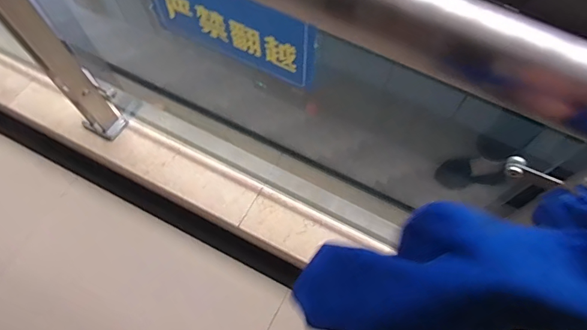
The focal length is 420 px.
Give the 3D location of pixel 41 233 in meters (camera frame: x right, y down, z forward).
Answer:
(-0.768, 0.208, 1.337)

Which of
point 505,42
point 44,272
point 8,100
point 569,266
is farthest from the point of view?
point 8,100

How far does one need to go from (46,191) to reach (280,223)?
77.1 centimetres

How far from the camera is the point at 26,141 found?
1.492 metres

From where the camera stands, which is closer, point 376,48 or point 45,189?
point 376,48

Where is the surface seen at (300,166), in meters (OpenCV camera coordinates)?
(0.024, 0.005, 1.316)

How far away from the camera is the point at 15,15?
0.903 m

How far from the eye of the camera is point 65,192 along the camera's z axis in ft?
4.607

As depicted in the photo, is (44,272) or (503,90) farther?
(44,272)

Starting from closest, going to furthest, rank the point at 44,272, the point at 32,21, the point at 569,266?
1. the point at 569,266
2. the point at 32,21
3. the point at 44,272

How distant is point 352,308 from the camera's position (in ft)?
0.889

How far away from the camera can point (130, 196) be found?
4.654ft

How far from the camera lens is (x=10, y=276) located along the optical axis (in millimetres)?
1289

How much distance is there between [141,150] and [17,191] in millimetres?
417

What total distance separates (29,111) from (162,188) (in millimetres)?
538

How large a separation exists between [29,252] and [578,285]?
1465mm

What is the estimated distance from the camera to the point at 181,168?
1327 mm

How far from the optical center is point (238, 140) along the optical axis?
4.379 feet

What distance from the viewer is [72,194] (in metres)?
1.401

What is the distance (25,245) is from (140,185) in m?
0.371

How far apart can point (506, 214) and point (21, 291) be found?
147.5cm

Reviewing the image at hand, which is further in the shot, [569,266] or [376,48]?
[376,48]

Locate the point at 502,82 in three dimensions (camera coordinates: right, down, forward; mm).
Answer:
(156, -62, 307)
